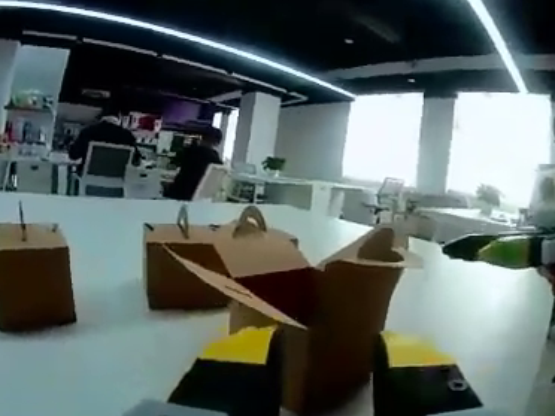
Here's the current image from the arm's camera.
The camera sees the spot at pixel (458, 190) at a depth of 4.05 m.
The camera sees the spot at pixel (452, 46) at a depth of 3.02 m.
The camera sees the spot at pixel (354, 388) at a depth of 0.24 m.
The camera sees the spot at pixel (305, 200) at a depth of 4.21 m.
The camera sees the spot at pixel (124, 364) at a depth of 0.23 m.
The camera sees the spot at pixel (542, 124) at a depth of 3.08 m.
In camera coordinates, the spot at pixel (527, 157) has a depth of 3.29 m.
